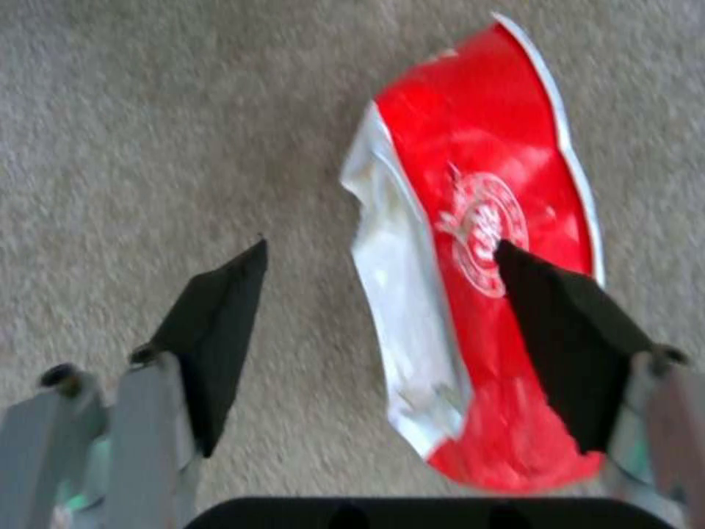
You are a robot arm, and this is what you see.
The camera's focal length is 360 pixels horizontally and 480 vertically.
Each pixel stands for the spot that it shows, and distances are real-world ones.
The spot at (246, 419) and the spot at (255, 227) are 3.1 in apart.
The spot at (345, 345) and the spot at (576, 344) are 4.8 in apart.
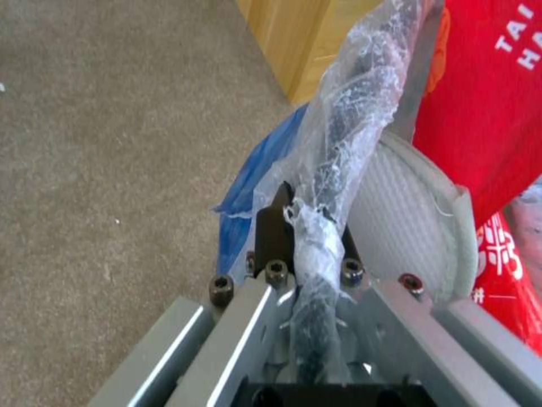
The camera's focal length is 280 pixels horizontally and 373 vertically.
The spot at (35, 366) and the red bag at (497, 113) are 16.8 in apart.
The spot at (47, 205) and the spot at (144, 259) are 5.5 in apart.
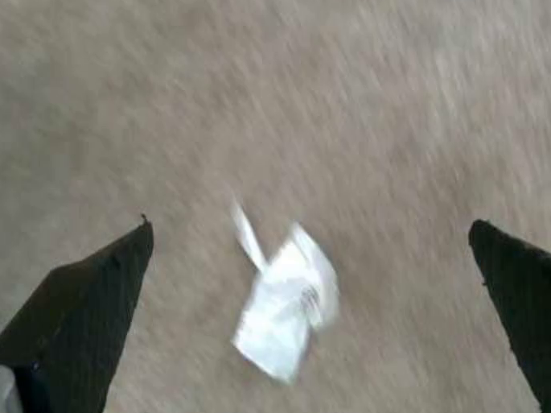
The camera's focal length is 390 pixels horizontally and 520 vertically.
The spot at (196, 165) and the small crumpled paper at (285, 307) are 4.7 in apart.
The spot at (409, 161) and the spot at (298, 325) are 4.7 in apart.
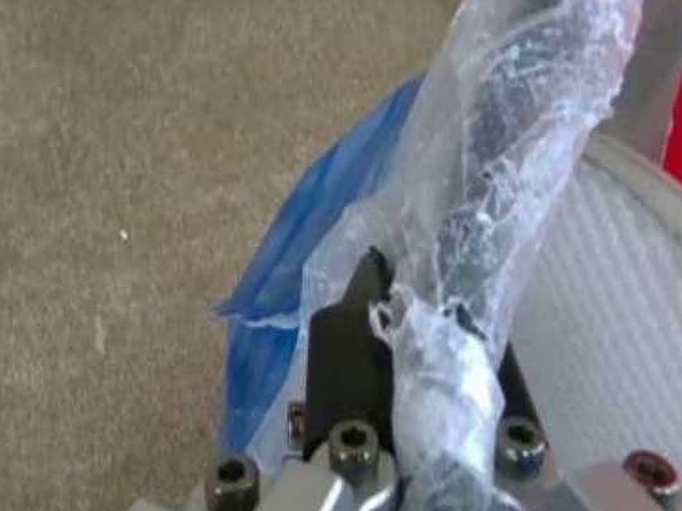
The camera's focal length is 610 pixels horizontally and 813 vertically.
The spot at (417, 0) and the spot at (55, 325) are 16.1 in apart.
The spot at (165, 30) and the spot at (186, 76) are 1.4 in apart.
